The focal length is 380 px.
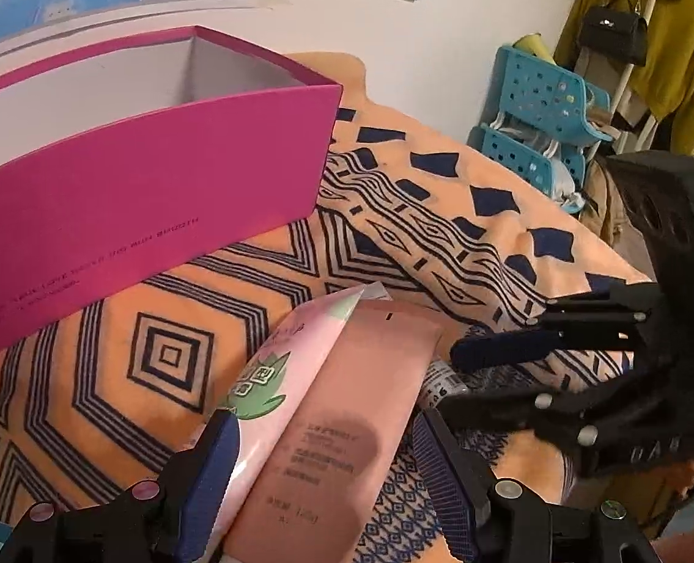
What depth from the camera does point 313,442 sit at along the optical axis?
12.6 cm

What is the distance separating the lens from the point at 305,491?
0.368 feet

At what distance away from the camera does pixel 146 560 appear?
0.153 feet

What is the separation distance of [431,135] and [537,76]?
459mm

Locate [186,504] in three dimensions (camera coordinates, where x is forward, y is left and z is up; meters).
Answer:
(0.065, 0.034, -0.047)

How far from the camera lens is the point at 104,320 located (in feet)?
0.575

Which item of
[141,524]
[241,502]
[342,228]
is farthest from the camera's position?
[342,228]

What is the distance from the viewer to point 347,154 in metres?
0.354

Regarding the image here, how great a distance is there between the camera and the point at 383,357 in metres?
0.155

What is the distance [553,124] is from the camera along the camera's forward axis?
2.231 feet

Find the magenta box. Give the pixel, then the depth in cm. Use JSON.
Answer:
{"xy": [111, 196], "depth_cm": 15.1}

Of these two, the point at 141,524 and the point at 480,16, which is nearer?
the point at 141,524

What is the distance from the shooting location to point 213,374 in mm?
168

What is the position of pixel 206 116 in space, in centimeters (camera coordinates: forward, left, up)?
(16.1, 6.6, 8.1)

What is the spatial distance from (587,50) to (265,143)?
112.6 centimetres

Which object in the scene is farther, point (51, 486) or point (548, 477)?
point (548, 477)

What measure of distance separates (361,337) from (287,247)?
0.338 feet

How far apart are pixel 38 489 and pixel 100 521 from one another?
10.1cm
